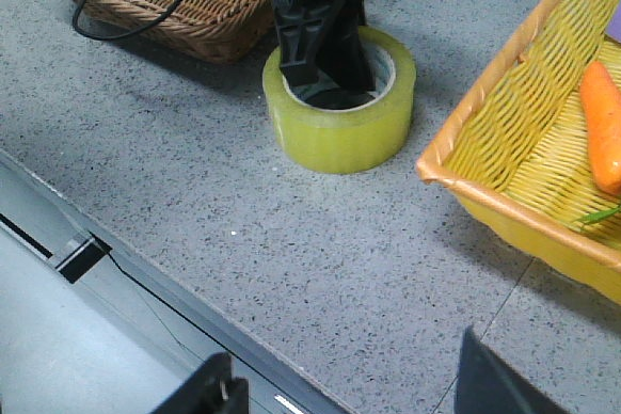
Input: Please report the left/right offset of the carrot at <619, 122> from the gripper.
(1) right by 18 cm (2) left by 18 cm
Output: 1
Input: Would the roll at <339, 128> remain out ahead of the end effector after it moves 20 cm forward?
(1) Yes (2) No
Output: 1
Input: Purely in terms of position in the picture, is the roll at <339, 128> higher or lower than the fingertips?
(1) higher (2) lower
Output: 1
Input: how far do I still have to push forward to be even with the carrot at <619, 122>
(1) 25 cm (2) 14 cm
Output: 1
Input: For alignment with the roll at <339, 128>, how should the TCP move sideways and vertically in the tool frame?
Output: Left by 0 cm, up by 2 cm.
